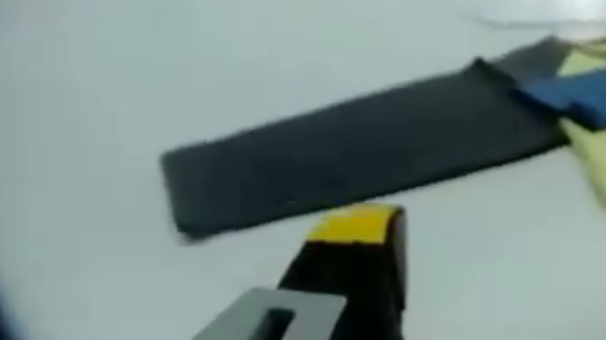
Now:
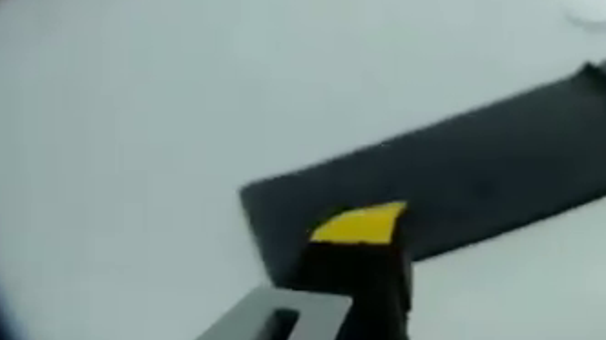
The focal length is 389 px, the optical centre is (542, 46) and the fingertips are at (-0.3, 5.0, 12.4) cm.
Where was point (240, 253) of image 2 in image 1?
[156, 224]
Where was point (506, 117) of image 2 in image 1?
[394, 104]
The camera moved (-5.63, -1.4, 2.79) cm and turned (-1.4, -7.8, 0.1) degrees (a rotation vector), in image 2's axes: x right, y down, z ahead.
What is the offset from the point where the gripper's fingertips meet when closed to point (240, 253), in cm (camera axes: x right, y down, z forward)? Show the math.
Match in image 1: (156, 224)
Lens distortion: too large to triangulate
Depth by eye: about 13.9 cm
Right of the camera: about -16.4 cm
Down from the camera: about 11.2 cm
From the fingertips = (right, down, depth) - fingertips = (-16.4, 11.2, 13.9) - (-0.3, 5.0, 12.4) = (-16.1, 6.2, 1.5) cm
Between the fingers? no
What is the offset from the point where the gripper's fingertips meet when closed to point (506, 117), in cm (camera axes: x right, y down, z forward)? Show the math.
Match in image 1: (394, 104)
Lens distortion: too large to triangulate
Depth by eye: about 30.3 cm
Right of the camera = (x - centre x) * depth / focal length = (506 - 542) * 30.3 / 389 = -2.8 cm
Down from the camera = (y - centre y) * depth / focal length = (117 - 46) * 30.3 / 389 = 5.5 cm
From the fingertips = (right, down, depth) - fingertips = (-2.8, 5.5, 30.3) - (-0.3, 5.0, 12.4) = (-2.5, 0.5, 17.9) cm
Between the fingers? no
